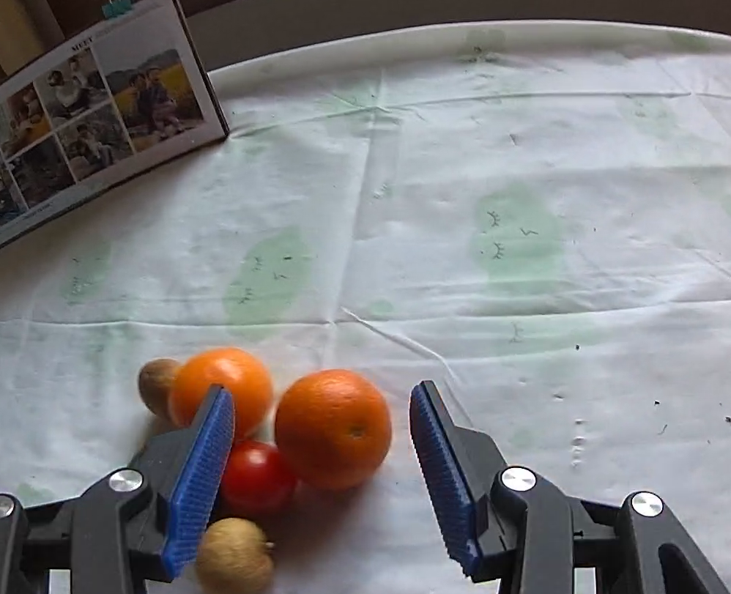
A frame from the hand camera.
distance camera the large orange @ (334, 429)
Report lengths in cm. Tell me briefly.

About 13.1 centimetres.

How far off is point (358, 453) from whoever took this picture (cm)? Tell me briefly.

13.2 centimetres.

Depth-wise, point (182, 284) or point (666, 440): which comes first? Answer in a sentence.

Point (666, 440) is closer to the camera.

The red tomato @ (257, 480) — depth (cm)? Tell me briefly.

13.7 centimetres from the camera.

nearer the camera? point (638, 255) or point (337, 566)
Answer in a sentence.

Point (337, 566) is closest.

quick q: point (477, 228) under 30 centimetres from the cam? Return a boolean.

True

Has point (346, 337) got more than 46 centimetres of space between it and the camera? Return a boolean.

False

